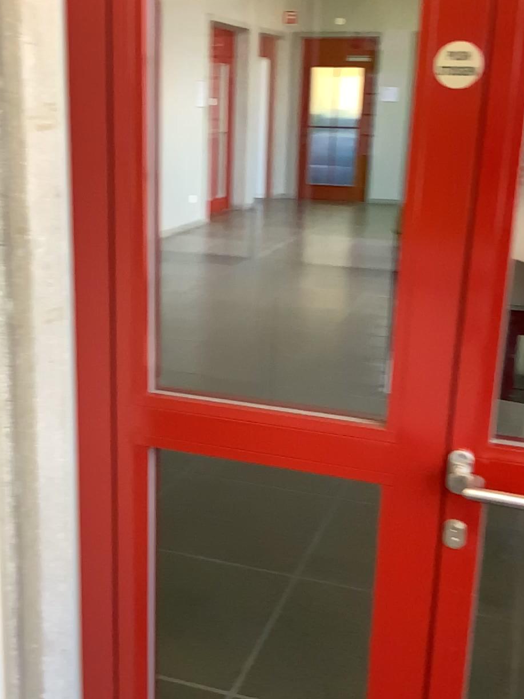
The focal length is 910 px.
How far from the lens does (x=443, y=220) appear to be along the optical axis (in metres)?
1.28

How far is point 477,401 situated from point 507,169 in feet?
1.09

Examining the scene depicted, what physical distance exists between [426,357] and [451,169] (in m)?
0.27

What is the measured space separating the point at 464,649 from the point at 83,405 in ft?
3.21

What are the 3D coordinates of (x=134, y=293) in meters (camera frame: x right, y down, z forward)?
(-0.21, -0.09, 1.46)

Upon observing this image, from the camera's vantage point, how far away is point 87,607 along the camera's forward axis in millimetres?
1617

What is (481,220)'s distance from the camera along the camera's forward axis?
1.25 meters

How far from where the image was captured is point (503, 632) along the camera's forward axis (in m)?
2.86

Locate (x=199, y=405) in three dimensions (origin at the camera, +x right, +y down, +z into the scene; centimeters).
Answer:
(-11, 9, 151)

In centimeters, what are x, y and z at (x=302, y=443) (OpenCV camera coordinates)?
(6, 15, 146)

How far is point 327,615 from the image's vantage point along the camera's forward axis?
288 centimetres

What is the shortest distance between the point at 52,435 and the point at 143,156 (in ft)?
1.65

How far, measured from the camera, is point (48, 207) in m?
1.46

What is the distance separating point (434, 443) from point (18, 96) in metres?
0.82

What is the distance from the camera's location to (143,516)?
158 centimetres

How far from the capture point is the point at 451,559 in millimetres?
1398

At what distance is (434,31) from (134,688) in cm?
124

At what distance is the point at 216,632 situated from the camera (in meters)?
2.78
